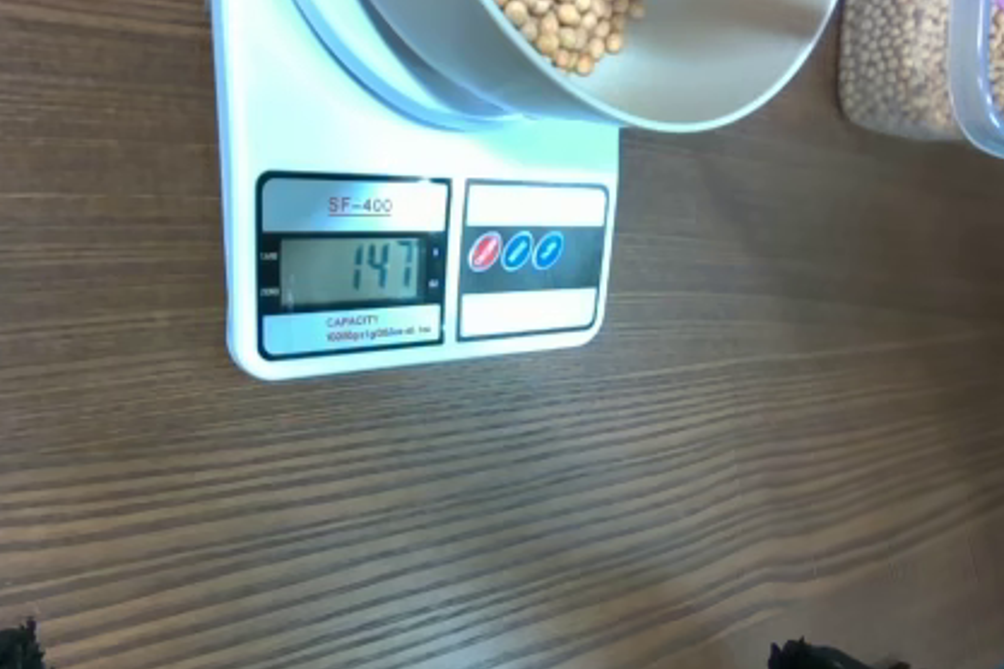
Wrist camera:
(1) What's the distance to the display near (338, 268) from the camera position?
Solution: approx. 0.241 m
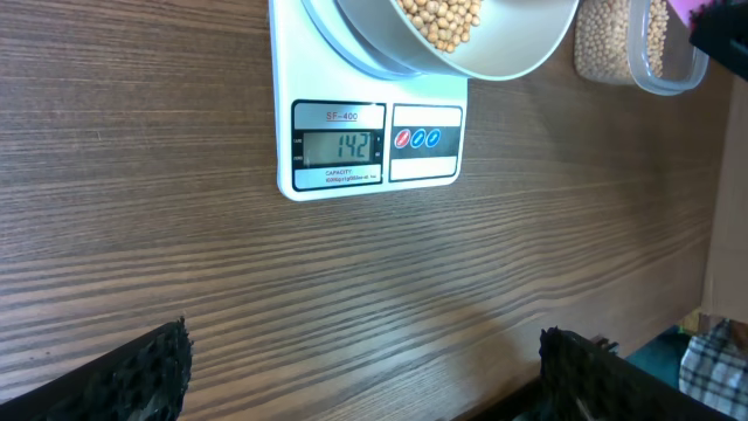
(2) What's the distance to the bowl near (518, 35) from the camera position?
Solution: approx. 0.235 m
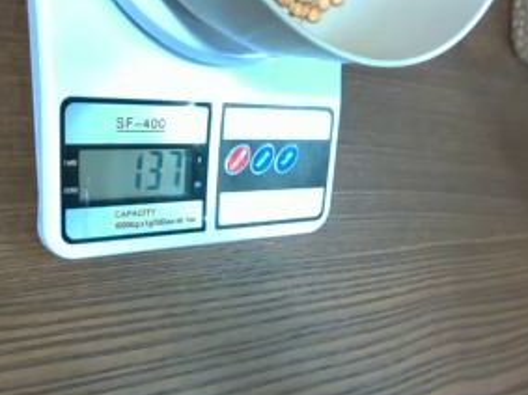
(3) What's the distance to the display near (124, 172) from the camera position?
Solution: approx. 0.241 m
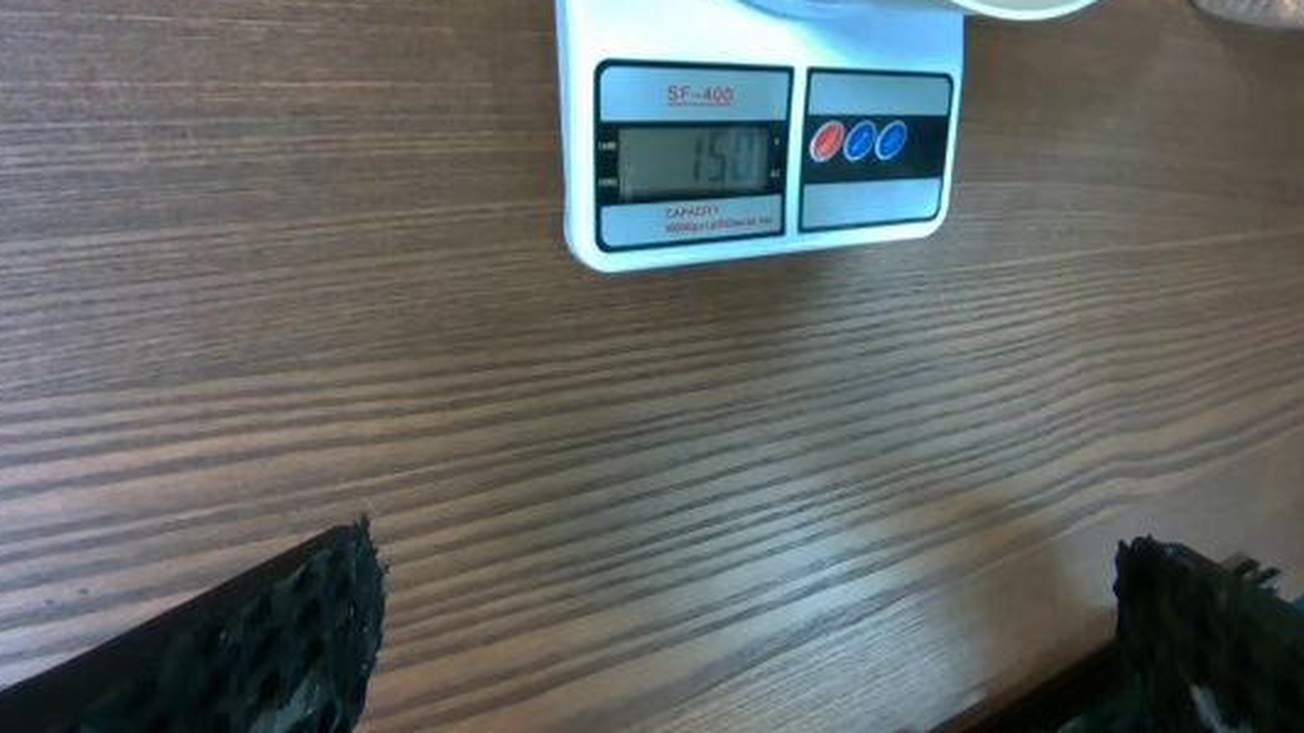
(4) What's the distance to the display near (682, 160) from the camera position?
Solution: approx. 0.242 m
